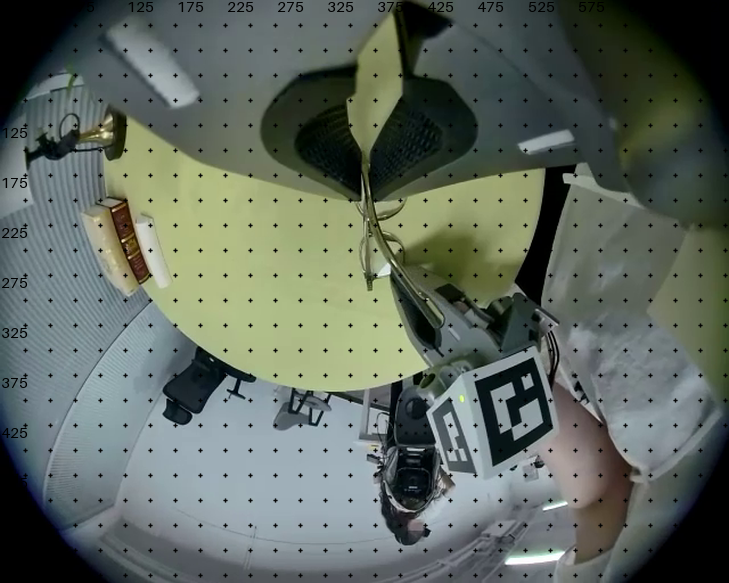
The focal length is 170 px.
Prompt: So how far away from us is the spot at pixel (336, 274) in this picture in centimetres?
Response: 22.2 cm

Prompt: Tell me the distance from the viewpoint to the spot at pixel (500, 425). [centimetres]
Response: 6.1 cm

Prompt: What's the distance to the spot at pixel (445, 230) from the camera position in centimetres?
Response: 17.1 cm

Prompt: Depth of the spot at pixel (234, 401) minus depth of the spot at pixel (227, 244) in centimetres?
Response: 125.5 cm

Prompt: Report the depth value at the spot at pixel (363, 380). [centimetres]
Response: 41.1 cm

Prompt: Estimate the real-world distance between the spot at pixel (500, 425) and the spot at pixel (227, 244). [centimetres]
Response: 34.0 cm

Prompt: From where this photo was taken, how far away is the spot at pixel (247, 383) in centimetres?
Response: 169.4 cm

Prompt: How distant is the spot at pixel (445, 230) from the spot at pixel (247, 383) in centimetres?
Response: 244.4 cm

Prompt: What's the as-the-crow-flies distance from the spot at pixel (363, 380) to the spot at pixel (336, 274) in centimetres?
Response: 31.9 cm

